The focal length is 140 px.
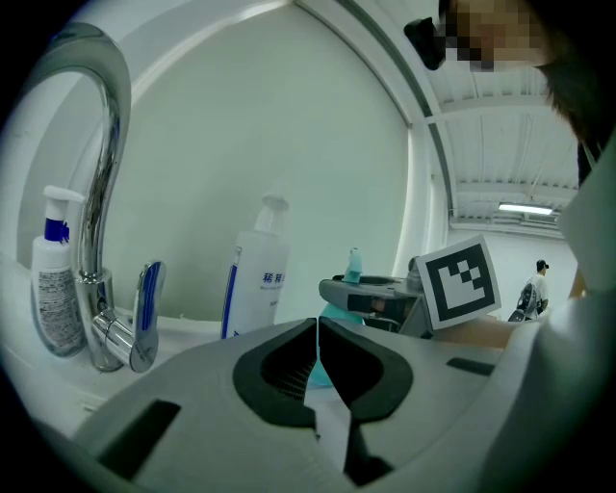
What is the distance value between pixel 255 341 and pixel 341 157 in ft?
2.19

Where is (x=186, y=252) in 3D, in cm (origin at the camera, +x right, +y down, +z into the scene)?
(-29.7, 1.6, 28.4)

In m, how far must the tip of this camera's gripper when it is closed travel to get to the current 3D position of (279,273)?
0.06

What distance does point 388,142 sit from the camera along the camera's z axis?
830 mm

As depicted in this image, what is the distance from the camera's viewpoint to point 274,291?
14.1cm

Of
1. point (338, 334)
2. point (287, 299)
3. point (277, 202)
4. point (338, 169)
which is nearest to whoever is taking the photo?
point (338, 334)

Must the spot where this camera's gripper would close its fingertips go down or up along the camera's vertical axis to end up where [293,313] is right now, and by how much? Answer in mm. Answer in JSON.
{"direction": "down", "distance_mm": 191}

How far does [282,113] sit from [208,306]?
0.63 metres

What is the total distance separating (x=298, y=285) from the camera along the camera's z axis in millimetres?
499

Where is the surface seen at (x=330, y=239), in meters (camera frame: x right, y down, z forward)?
(0.077, -0.027, 0.568)

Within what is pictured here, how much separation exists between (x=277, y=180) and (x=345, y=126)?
0.46m

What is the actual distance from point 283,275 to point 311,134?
1.751 ft

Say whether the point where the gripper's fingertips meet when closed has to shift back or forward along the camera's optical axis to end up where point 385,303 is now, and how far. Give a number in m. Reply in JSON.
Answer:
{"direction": "forward", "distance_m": 0.019}

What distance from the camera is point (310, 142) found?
0.46 meters

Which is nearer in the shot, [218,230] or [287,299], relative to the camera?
[218,230]

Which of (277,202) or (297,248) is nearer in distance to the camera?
(277,202)

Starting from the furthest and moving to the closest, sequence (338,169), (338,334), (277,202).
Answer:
(338,169)
(277,202)
(338,334)

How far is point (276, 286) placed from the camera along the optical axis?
14.3 cm

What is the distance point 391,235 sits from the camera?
935 mm

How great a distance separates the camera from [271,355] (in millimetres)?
58

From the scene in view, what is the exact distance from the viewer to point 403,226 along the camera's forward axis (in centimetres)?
107.7

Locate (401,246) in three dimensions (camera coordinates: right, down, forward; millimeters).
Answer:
(728, 6, 1059)

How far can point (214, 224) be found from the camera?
31.9 cm

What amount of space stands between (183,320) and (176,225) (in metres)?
0.23

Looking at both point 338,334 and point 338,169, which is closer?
point 338,334

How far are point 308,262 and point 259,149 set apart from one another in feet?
1.29

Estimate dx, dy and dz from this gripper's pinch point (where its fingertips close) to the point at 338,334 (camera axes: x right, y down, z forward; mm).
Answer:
(8, -1, -33)
